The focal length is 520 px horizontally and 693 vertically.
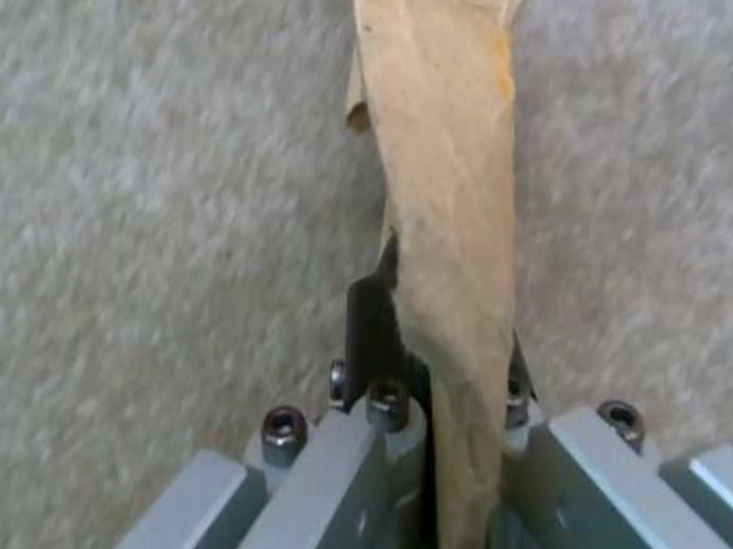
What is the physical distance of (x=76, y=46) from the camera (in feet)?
0.530

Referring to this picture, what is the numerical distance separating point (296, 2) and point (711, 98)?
152 millimetres

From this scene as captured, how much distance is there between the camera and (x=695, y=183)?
0.580ft

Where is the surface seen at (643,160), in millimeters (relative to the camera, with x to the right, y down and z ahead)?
(96, -30, 177)

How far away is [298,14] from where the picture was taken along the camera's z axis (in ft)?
0.573

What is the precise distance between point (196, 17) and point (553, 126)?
0.124m

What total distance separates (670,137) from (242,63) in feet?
0.491

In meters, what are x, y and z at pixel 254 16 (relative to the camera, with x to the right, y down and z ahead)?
(-0.038, -0.065, 0.172)

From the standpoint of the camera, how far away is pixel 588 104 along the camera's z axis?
7.16 inches

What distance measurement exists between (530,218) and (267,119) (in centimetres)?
8.7

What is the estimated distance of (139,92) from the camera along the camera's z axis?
15.9cm

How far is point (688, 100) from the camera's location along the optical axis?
0.186 m

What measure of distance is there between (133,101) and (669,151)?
18.0cm

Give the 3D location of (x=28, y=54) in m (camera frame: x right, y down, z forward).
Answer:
(-0.105, -0.051, 0.159)

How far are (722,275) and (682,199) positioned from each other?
0.074 ft

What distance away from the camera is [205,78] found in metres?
0.163

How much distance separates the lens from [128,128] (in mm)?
155

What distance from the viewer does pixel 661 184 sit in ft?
0.575
